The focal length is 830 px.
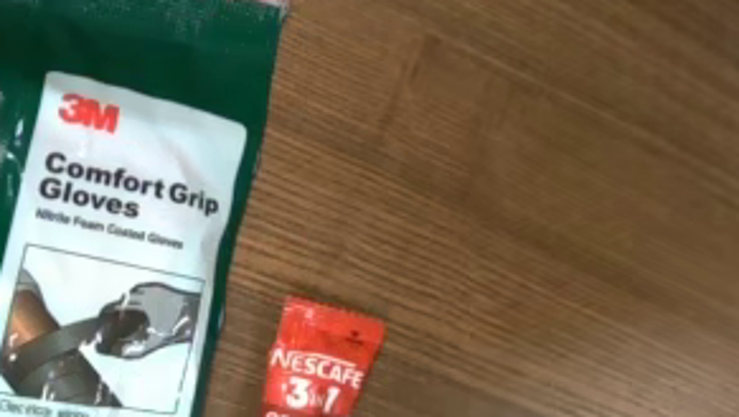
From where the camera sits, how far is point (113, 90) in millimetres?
222

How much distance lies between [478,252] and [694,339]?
99mm

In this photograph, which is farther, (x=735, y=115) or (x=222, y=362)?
(x=735, y=115)

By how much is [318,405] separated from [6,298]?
0.309 ft

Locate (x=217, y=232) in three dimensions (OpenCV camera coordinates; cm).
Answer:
(-4.4, 0.7, 23.6)

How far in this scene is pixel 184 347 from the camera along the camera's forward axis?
22.9 centimetres

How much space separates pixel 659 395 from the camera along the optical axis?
12.23 inches

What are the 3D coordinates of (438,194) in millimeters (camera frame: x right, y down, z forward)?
(22, -5, 276)

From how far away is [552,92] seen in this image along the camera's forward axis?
0.971ft

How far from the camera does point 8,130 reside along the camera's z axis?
8.19 inches

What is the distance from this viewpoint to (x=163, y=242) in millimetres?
225

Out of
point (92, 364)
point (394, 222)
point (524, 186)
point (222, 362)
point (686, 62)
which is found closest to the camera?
point (92, 364)

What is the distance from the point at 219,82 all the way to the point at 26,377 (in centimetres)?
9.9

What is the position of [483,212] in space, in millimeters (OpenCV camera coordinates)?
(38, 1, 283)

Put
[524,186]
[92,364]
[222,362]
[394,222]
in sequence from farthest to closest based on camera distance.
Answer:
[524,186] → [394,222] → [222,362] → [92,364]

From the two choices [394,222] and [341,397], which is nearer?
[341,397]

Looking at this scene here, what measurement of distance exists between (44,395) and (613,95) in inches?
8.58

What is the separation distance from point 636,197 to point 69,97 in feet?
0.66

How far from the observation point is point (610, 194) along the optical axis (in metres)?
0.30

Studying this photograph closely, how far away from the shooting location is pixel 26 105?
0.689 ft

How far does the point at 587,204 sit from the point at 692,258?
0.05 m

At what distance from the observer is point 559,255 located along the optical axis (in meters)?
0.29

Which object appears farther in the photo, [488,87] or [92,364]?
[488,87]
